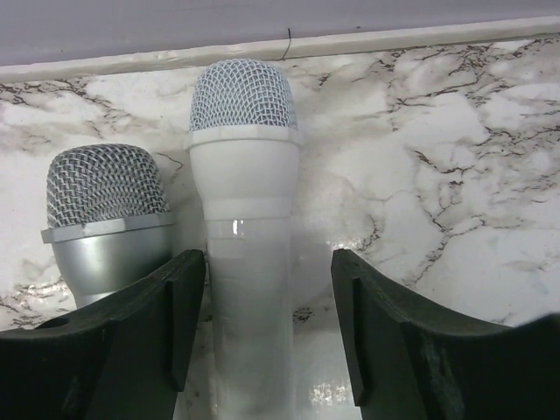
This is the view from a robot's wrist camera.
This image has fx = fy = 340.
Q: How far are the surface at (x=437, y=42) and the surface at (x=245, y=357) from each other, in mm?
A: 180 mm
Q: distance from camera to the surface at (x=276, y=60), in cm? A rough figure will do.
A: 17 cm
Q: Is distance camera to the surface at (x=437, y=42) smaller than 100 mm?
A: no
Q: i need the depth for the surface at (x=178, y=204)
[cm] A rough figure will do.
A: 17 cm
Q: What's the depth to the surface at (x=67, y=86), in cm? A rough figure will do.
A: 17 cm
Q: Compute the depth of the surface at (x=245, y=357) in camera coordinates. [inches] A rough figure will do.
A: 5 in
